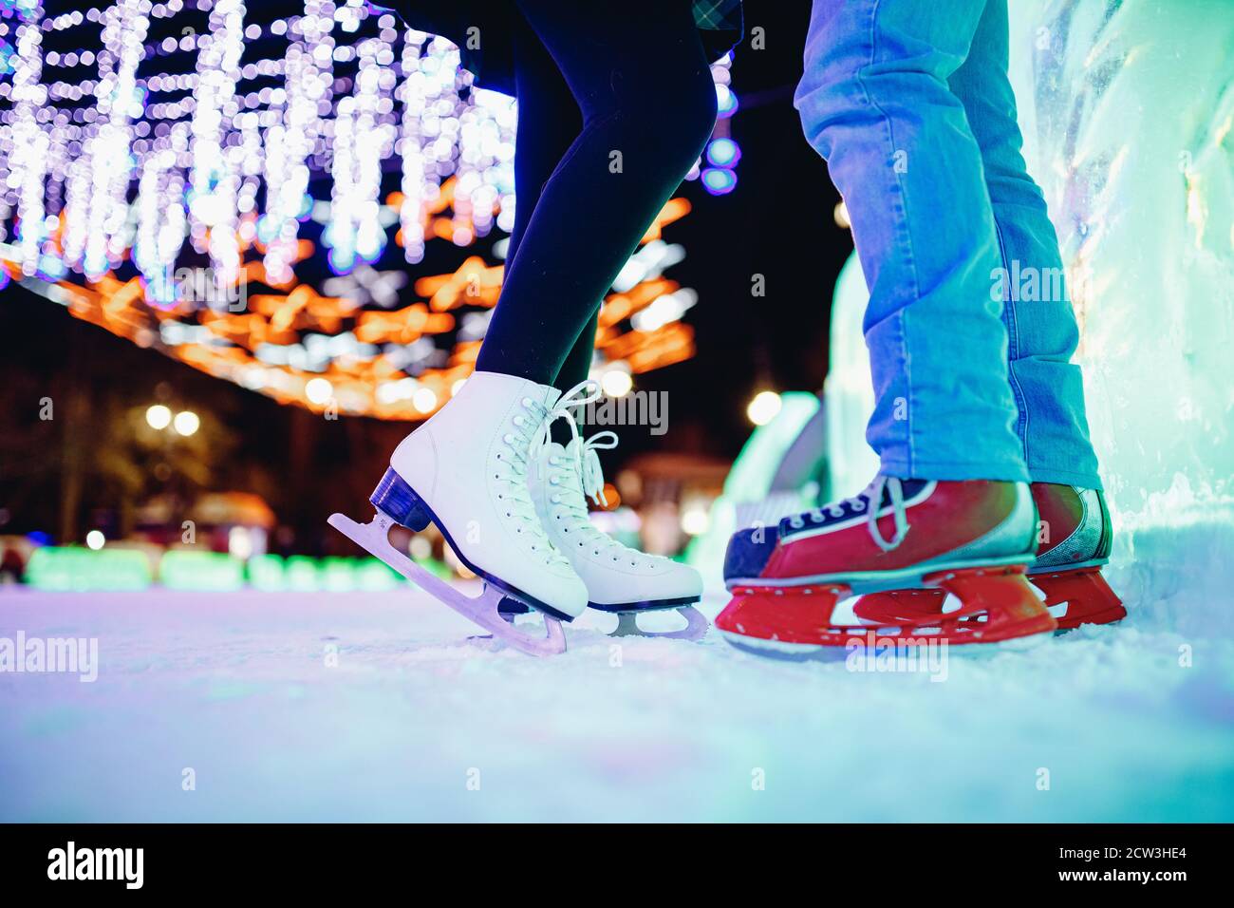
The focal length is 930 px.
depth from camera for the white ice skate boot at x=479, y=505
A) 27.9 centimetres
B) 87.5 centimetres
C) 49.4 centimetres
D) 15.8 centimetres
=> B) 87.5 centimetres
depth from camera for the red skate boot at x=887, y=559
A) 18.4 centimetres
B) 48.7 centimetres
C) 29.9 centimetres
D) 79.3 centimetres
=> D) 79.3 centimetres
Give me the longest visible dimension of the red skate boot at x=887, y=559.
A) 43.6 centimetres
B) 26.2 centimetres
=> B) 26.2 centimetres
